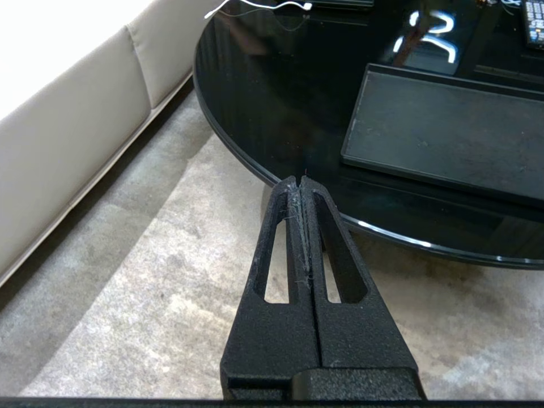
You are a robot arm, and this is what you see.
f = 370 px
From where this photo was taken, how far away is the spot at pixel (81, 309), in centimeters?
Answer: 81.0 centimeters
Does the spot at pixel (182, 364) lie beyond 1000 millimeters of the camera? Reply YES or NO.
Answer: NO
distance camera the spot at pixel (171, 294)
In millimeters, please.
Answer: 838 millimeters
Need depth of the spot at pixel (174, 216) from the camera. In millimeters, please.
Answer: 995 millimeters
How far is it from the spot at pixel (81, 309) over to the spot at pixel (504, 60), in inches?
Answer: 39.3 inches
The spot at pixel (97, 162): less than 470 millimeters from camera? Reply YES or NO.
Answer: NO
